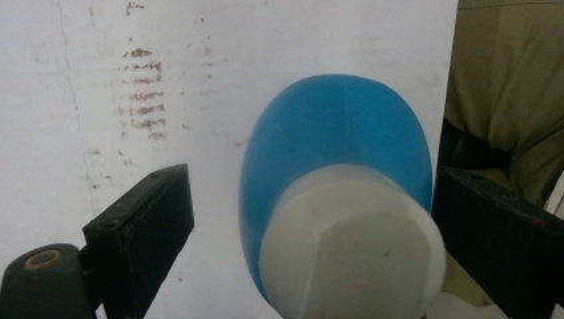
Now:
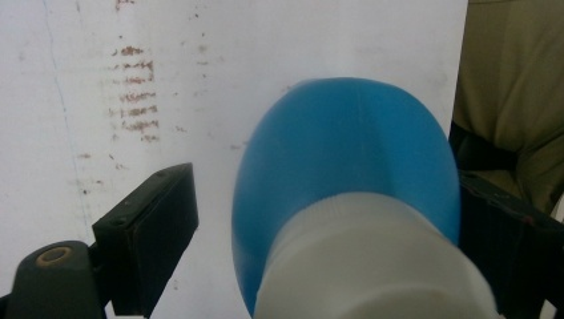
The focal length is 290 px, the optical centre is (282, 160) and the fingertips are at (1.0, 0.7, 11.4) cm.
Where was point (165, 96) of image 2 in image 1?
[172, 95]
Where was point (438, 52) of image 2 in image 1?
[430, 55]
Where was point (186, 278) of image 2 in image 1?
[189, 270]
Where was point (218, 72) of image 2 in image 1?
[223, 73]
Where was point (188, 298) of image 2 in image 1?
[192, 290]
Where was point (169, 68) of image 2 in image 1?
[176, 69]
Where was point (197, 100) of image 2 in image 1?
[202, 99]
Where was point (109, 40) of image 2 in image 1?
[120, 43]
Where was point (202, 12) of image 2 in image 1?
[208, 16]
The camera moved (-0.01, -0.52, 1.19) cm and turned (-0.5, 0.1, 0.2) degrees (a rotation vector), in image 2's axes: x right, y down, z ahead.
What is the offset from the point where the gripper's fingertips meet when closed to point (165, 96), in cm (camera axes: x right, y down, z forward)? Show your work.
Same point in image 1: (172, 95)
Lens distortion: small
Corrected for the turn = (172, 95) rotated by (0.5, -0.1, -0.2) degrees = (171, 93)
Disparity in x = 171 - 165 = 6 px, too small to triangulate
Depth ≈ 22.1 cm
Right of the camera = (x - centre x) × depth / focal length = (165 - 282) × 22.1 / 290 = -8.9 cm
Down from the camera = (y - centre y) × depth / focal length = (96 - 160) × 22.1 / 290 = -4.9 cm
Offset = (right, down, depth) - fingertips = (-8.9, -4.9, 22.1) - (1.0, 0.7, 11.4) = (-9.9, -5.6, 10.7) cm
Between the fingers? no
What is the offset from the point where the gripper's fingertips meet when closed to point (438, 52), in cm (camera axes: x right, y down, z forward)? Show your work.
Same point in image 1: (430, 55)
Lens distortion: small
Corrected for the turn = (430, 55) rotated by (0.5, -0.1, -0.2) degrees = (429, 52)
Disparity in x = 429 - 438 = -9 px, too small to triangulate
Depth ≈ 20.6 cm
Right of the camera ≈ 11.2 cm
Down from the camera ≈ -7.8 cm
Offset = (right, down, depth) - fingertips = (11.2, -7.8, 20.6) - (1.0, 0.7, 11.4) = (10.2, -8.5, 9.2) cm
Between the fingers? no
